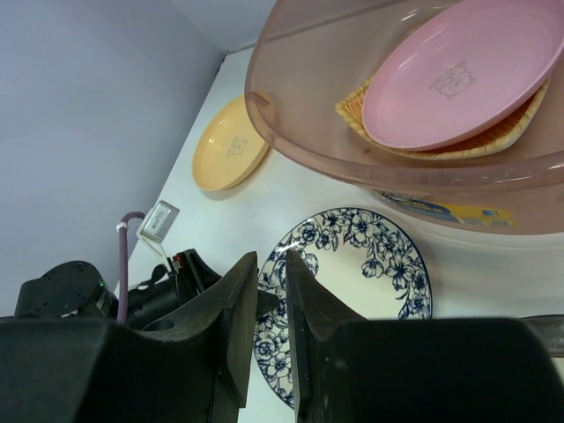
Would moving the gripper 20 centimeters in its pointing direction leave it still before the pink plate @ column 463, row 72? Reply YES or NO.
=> YES.
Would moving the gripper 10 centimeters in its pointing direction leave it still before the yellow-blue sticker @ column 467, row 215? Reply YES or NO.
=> NO.
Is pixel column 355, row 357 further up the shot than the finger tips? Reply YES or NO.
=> NO.
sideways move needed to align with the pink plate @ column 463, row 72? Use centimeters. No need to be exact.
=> 18 right
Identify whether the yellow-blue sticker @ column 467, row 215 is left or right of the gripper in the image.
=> right
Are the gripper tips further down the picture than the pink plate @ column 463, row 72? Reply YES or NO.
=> YES.
